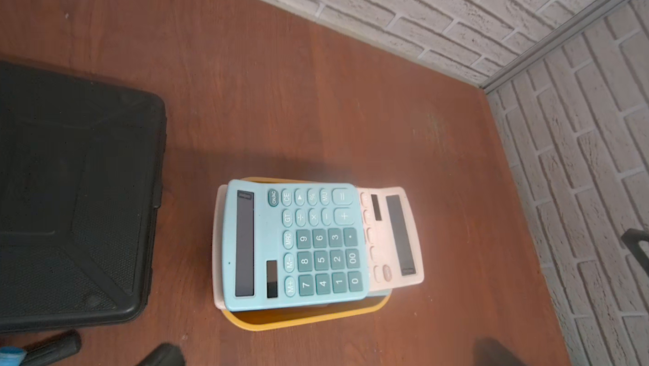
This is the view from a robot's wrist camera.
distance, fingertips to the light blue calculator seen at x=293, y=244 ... 23.3 centimeters.
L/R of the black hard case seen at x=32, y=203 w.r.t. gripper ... Left.
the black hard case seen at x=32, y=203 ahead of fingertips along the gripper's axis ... 16.6 centimeters.
